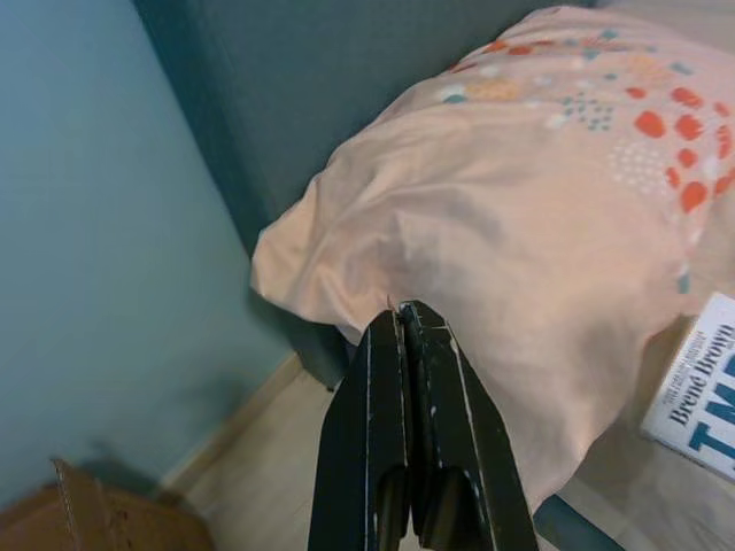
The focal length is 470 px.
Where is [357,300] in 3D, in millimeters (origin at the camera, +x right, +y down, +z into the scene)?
(-16, 25, 468)

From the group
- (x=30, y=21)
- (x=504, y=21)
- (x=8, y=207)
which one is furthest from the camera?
(x=504, y=21)

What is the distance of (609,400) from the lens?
1.207ft

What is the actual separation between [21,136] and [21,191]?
0.045 metres

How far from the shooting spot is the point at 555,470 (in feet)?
1.195

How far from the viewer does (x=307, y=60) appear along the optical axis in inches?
16.12

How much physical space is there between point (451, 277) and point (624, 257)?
14.5cm

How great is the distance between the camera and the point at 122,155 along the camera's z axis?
16.60 inches

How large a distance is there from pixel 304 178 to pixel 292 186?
0.017 meters

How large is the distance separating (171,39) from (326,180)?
183 millimetres

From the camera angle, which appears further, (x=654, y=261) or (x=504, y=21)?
(x=504, y=21)

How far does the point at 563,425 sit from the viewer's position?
357 millimetres

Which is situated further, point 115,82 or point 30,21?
point 115,82

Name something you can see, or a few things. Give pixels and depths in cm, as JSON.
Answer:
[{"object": "brown box", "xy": [91, 517], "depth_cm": 43.3}]

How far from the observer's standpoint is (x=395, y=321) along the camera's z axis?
0.097 meters

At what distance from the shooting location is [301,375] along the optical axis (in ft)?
2.981

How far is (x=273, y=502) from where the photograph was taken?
31.60 inches

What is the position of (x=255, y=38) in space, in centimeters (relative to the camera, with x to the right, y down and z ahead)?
(-9.1, -18.2, 36.0)
